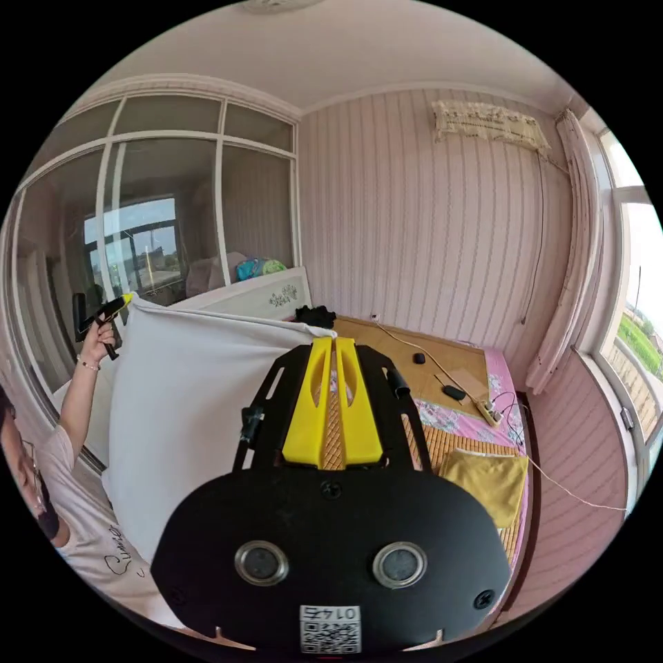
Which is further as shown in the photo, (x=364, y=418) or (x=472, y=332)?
(x=472, y=332)

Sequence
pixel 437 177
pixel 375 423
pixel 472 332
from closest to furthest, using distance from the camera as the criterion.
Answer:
1. pixel 375 423
2. pixel 437 177
3. pixel 472 332

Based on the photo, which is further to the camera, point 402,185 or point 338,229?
point 338,229

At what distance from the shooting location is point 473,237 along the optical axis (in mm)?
1159

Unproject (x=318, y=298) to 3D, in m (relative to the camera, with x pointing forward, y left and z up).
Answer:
(2.162, 0.154, 0.442)

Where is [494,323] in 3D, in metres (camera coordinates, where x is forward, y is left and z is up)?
(1.348, -1.435, 0.125)

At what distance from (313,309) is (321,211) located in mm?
1052

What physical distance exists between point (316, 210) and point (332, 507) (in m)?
2.121

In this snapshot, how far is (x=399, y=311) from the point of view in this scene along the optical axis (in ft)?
5.780

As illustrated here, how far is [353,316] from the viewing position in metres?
2.051

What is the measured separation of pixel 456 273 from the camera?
1.349 metres

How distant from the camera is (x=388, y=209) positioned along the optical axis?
4.549 feet

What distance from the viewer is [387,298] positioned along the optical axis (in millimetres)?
1765

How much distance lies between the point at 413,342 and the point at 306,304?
4.055 feet

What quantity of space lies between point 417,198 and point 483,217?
55.6 centimetres

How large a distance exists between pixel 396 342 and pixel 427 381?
544 mm

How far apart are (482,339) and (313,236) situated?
1.947 metres

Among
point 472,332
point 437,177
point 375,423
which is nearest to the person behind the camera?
point 375,423

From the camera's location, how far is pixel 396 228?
143.5 cm

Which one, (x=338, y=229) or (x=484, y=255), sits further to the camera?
(x=338, y=229)

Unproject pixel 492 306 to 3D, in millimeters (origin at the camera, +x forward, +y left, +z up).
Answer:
(1305, -1364, 262)

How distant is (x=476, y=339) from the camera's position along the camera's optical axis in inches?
58.86

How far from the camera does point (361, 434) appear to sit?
6.4 centimetres
